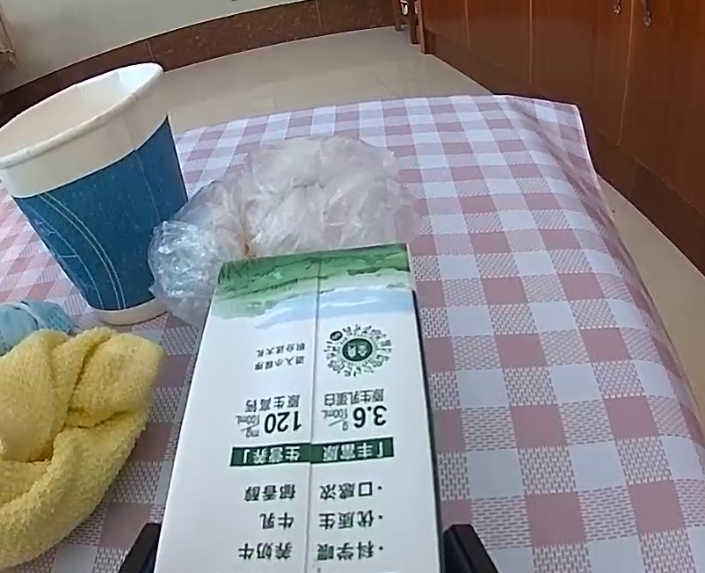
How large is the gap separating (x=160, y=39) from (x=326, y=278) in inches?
98.49

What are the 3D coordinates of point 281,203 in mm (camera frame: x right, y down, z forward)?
(-21, -26, 163)

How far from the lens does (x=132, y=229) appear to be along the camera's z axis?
17.4 centimetres

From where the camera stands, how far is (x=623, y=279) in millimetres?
191

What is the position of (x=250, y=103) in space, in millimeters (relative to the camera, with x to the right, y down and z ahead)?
(-322, -623, 1717)

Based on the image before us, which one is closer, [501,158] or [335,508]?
[335,508]

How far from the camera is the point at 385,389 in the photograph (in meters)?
0.11

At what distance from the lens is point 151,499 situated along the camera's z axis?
0.450 ft

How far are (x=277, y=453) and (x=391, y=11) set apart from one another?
2.64 metres

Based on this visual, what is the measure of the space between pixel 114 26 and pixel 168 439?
2523 mm

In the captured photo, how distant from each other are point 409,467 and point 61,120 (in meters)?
0.18

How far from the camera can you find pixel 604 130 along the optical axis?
3.545 feet

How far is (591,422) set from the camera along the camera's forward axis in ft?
0.46

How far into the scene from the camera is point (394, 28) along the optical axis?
7.821 ft

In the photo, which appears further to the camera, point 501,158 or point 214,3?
point 214,3

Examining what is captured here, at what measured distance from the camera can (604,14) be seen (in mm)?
932

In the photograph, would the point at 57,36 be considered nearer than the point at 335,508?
No

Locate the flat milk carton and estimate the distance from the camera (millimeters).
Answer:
(313,484), 95 millimeters
